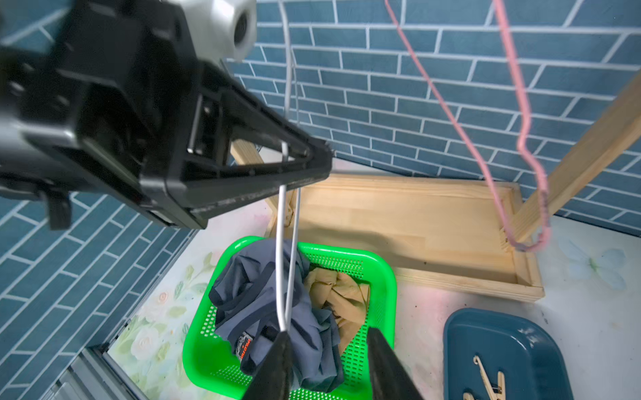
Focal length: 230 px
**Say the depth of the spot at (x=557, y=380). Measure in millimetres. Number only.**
330

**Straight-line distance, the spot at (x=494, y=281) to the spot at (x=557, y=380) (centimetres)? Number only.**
14.8

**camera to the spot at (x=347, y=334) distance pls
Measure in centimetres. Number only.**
45.3

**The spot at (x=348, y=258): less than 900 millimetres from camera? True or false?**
True.

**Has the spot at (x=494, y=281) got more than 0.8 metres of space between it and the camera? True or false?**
False.

